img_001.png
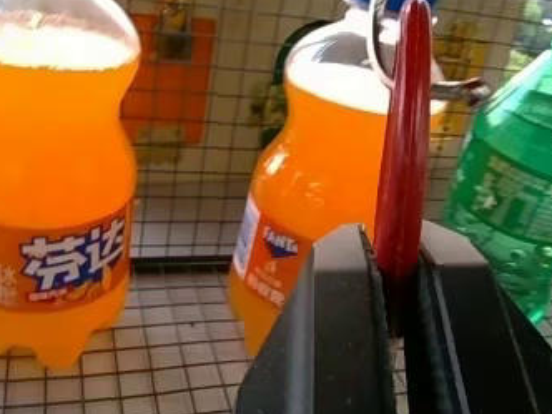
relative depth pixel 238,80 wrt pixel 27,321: 13.3 cm
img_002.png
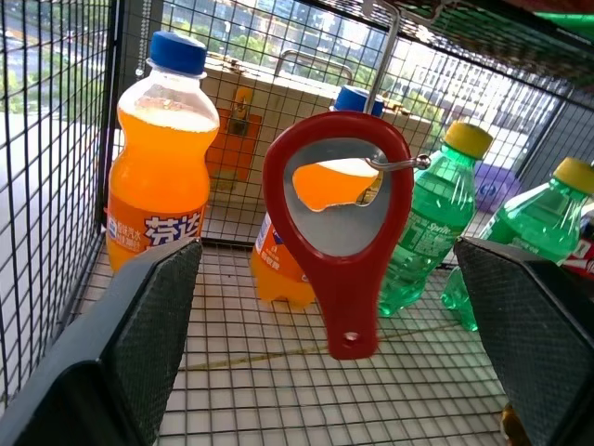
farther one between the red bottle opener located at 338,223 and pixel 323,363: pixel 323,363
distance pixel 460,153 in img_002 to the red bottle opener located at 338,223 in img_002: 17.7 cm
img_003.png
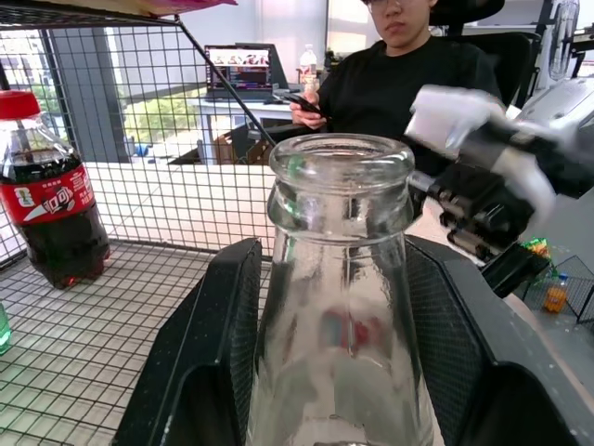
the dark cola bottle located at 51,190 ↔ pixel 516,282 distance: 31.0 cm
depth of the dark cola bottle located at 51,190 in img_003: 27.0 cm
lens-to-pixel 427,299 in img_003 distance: 8.2 cm
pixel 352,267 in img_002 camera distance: 12.1 cm
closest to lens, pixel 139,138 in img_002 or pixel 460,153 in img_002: pixel 139,138 in img_002
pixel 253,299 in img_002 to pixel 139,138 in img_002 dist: 14.0 cm
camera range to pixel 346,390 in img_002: 23.2 cm
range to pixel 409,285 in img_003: 9.1 cm
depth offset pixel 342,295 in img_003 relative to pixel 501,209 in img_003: -11.2 cm
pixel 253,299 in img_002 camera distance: 27.9 cm
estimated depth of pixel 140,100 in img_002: 20.0 cm
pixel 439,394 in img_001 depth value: 6.4 cm
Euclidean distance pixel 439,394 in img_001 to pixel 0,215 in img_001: 17.9 cm
